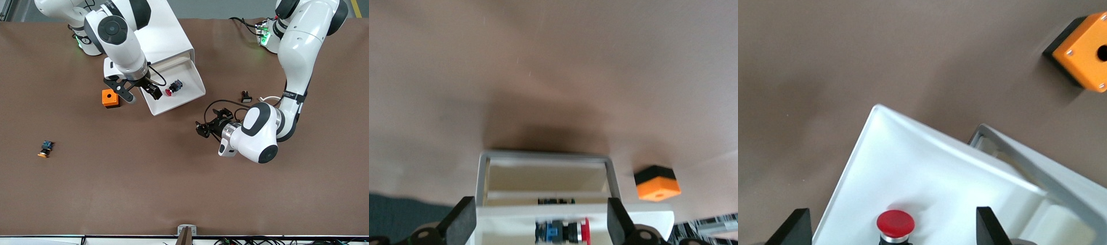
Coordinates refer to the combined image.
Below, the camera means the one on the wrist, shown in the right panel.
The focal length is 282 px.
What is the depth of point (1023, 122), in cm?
43.8
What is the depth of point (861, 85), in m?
0.424
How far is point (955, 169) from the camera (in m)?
0.284
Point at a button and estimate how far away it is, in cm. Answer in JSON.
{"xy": [893, 234], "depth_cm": 27.0}
